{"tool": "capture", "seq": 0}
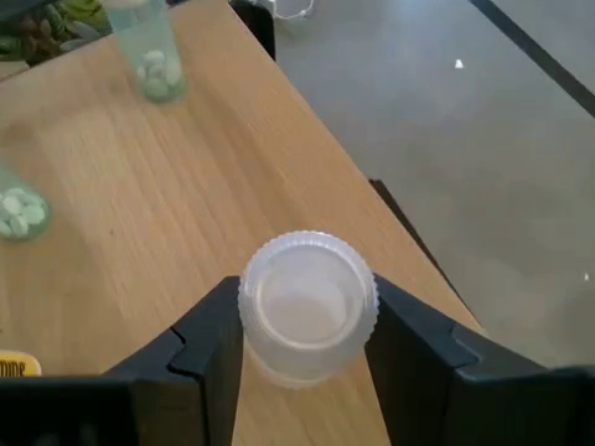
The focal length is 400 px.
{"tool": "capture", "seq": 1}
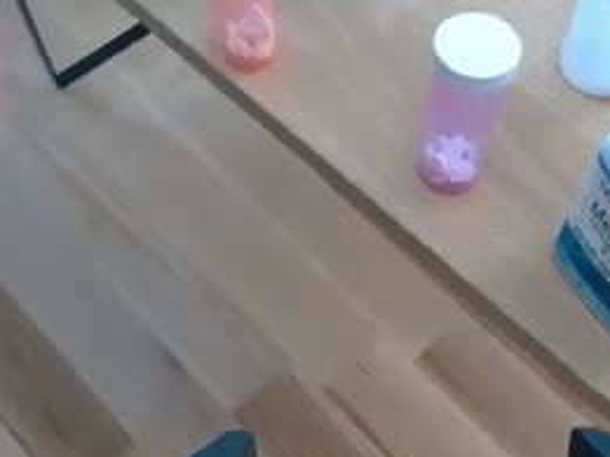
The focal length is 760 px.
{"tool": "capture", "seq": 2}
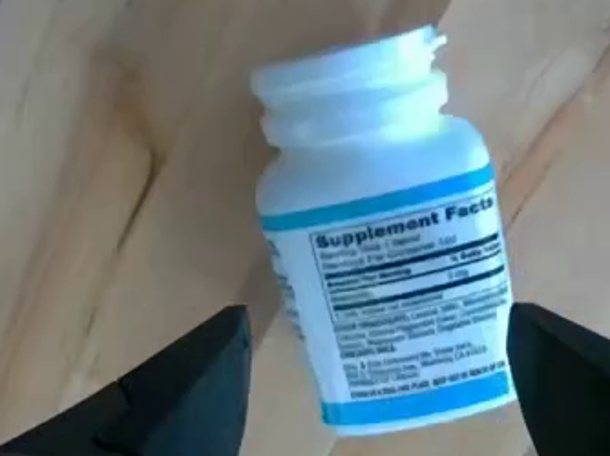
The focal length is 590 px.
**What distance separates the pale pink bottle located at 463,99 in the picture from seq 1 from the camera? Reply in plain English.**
About 232 millimetres.

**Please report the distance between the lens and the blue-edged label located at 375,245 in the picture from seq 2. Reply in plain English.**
About 118 millimetres.

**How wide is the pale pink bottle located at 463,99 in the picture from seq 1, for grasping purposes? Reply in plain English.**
24 millimetres wide.

